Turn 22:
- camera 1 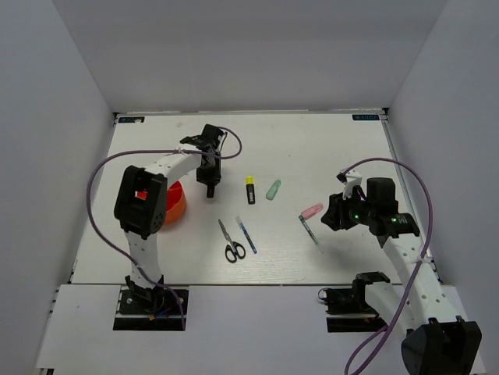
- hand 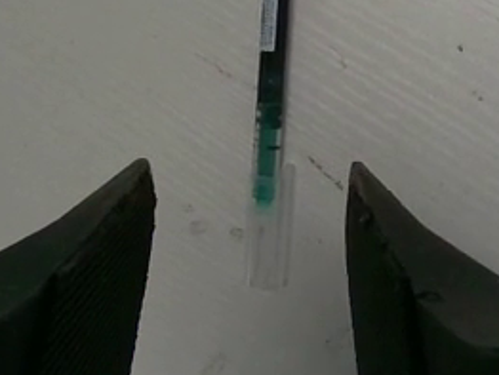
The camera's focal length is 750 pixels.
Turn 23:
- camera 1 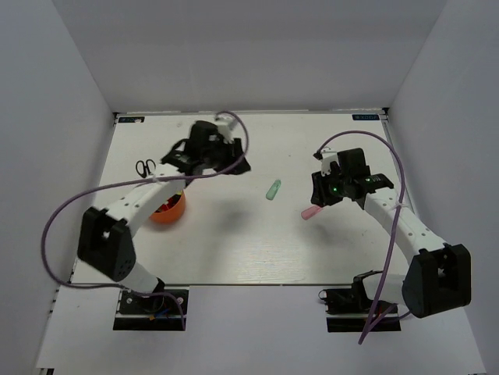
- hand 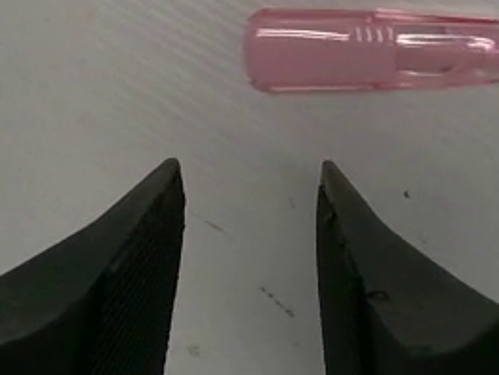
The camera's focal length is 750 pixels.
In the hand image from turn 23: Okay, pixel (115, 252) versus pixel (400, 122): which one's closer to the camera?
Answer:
pixel (115, 252)
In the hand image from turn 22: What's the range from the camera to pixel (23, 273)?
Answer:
0.092 metres
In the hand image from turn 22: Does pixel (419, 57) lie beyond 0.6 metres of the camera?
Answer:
no
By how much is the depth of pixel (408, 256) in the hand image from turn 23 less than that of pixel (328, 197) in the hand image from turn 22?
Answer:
0.167 metres
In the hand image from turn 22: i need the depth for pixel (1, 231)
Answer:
0.308 metres
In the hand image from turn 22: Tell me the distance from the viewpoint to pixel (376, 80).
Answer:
0.253 metres
